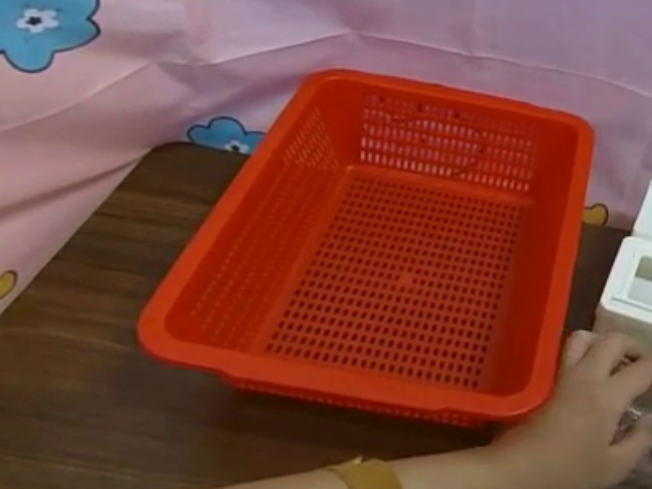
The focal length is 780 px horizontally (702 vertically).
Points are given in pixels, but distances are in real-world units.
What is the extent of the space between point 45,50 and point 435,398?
0.376 meters

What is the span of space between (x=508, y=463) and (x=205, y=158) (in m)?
0.505

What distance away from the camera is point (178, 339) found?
0.546m

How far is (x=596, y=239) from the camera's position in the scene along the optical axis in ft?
2.443

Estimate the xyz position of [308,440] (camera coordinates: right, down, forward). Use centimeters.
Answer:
(-0.9, 15.4, 59.4)

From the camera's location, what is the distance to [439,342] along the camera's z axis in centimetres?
64.8

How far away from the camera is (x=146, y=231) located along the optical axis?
0.773m

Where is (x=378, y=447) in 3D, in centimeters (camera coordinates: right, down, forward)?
(3.7, 15.8, 57.3)

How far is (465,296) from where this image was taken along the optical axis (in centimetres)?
67.9

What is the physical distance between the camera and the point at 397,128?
763 mm

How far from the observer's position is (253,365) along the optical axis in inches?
20.67

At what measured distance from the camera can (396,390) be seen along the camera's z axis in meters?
0.513

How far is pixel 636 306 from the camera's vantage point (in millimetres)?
571

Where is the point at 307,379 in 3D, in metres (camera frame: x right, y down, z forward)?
(-0.009, 0.092, 0.513)

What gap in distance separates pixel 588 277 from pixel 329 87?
12.74 inches
